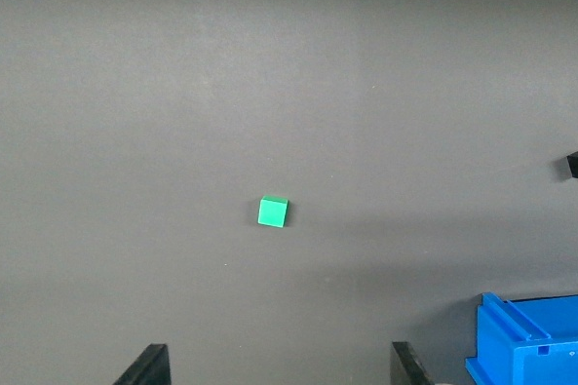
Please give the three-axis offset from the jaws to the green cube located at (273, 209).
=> 1.4 in to the left; 2.1 in up; 15.0 in forward.
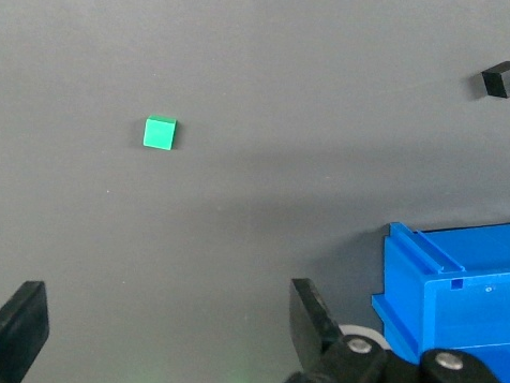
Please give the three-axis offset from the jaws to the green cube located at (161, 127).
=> 1.4 in to the left; 2.3 in up; 15.0 in forward.
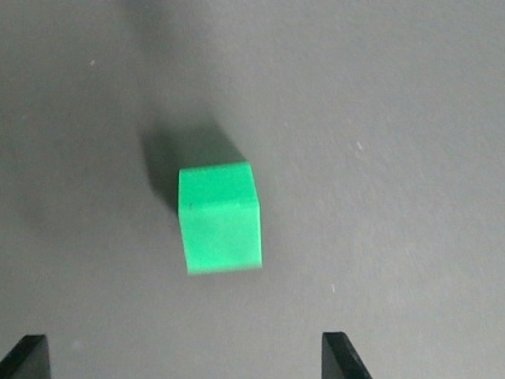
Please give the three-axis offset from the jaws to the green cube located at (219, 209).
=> 0.5 in to the right; 1.9 in up; 1.8 in forward.
